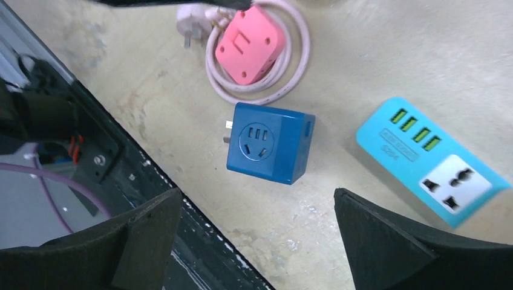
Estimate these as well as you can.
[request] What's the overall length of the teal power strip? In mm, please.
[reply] 100 mm.
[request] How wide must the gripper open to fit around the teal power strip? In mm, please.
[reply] 48 mm.
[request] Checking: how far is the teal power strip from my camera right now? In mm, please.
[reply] 195 mm.
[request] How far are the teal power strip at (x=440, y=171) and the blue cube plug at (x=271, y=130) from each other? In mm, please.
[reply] 131 mm.
